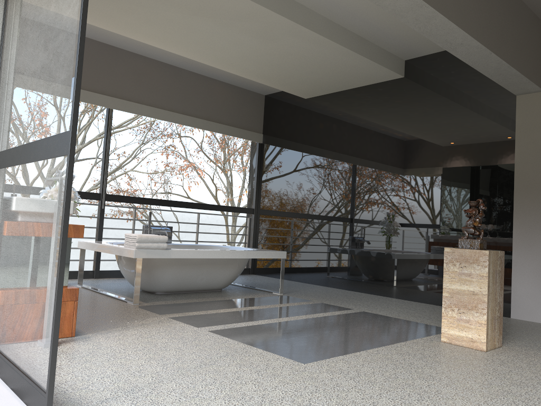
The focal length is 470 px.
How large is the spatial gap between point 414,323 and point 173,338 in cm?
222

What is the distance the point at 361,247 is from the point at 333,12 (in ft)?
9.70

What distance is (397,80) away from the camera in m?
6.03

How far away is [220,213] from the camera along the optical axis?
29.9ft

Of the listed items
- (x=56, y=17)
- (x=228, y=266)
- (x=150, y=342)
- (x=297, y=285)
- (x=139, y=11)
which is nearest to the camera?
(x=150, y=342)

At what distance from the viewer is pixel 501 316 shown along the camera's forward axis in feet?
11.2

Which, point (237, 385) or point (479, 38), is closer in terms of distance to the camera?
point (237, 385)

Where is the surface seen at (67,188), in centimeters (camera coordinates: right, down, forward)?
(-76, -4, 175)

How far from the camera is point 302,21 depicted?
184 inches

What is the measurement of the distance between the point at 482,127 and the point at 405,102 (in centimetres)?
106

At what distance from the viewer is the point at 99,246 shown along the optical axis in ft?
15.7

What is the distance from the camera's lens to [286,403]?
2044mm

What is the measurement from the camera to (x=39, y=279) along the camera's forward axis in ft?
7.98

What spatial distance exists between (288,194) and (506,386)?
5.02m

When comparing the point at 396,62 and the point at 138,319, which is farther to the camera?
the point at 396,62

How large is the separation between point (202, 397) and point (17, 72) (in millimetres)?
3209

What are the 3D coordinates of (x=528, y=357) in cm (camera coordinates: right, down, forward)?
(174, 107, 316)

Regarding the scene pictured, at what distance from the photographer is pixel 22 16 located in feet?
14.1

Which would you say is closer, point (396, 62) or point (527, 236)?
point (527, 236)

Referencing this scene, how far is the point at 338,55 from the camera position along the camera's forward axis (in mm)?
5375

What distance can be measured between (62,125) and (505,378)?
4272 mm

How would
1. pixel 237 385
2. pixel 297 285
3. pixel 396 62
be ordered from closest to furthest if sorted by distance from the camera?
pixel 237 385 < pixel 396 62 < pixel 297 285

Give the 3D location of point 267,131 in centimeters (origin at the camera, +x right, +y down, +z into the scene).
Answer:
(-5, -110, 776)
